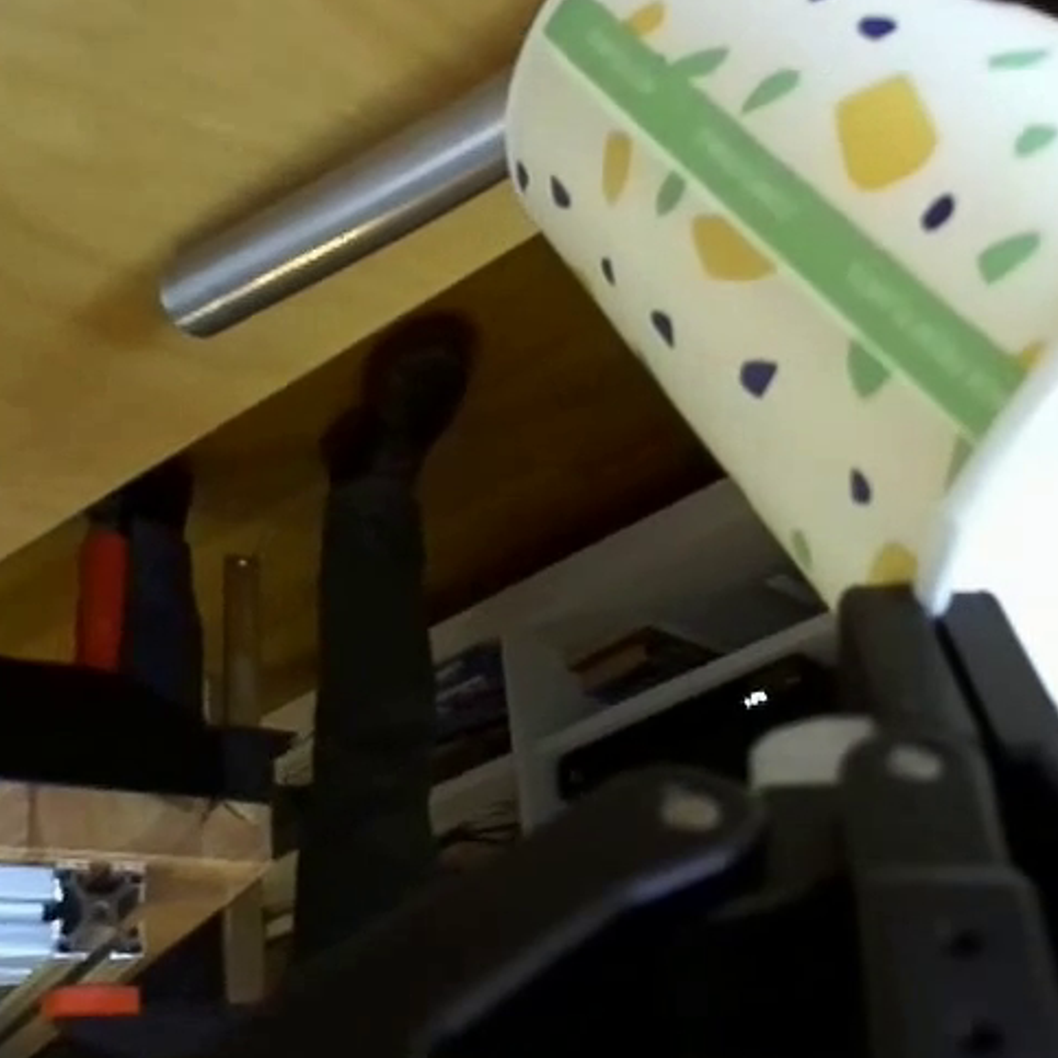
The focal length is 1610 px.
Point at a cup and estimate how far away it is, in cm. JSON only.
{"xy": [1041, 312], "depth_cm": 15.1}
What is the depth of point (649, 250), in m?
0.198
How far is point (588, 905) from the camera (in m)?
0.107
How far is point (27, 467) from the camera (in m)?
0.482
